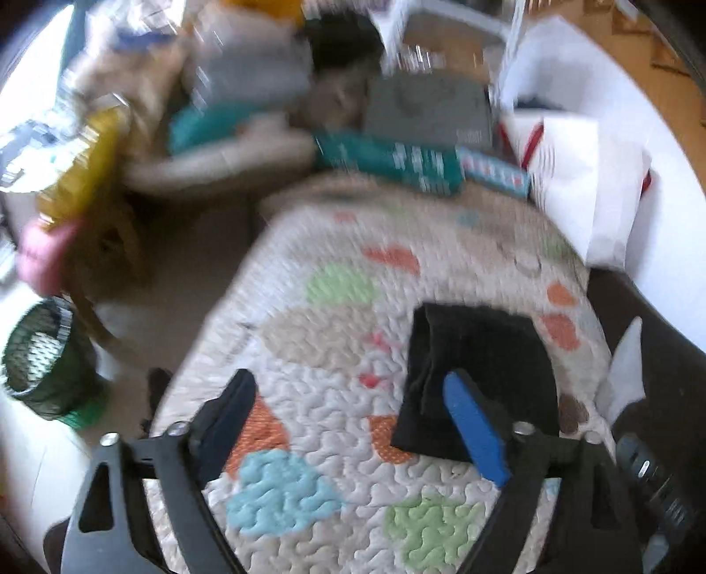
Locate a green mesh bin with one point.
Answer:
(40, 358)

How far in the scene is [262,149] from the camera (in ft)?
1.548

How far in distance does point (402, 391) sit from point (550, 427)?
0.169m

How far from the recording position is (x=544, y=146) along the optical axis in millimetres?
446

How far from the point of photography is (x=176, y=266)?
31.88 inches

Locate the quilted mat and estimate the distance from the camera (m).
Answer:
[336, 446], 0.218 m

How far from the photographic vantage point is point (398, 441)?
0.721ft

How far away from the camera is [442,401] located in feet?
0.735

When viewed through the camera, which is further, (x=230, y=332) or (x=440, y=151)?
(x=440, y=151)

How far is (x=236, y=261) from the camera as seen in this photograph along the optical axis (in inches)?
33.50

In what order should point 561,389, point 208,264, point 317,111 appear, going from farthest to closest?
1. point 208,264
2. point 317,111
3. point 561,389

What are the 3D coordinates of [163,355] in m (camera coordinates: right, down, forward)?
(-0.487, 0.152, 0.571)

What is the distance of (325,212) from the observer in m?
0.496

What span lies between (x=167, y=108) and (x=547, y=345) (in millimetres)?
982

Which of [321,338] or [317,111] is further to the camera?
[317,111]

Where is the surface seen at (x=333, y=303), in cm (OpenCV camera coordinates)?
(-2.2, 0.8, 33.8)

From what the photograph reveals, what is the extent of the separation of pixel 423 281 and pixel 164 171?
608mm

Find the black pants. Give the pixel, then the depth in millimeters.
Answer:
[481,358], 259 millimeters

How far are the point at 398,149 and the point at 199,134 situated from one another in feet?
1.506

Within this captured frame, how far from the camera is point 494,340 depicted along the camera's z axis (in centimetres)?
27.1
